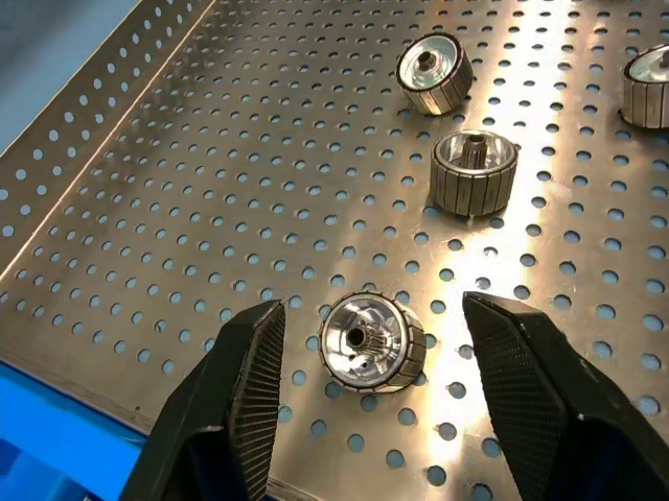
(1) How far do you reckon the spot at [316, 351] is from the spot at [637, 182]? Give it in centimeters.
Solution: 16.1 centimeters
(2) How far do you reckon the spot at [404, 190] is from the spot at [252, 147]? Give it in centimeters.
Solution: 9.7 centimeters
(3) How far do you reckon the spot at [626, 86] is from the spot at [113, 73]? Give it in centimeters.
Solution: 30.1 centimeters
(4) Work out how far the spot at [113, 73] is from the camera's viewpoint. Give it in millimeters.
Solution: 274 millimeters
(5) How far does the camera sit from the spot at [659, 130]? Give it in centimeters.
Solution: 19.1 centimeters
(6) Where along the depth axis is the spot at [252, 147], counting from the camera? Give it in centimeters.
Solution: 24.4 centimeters
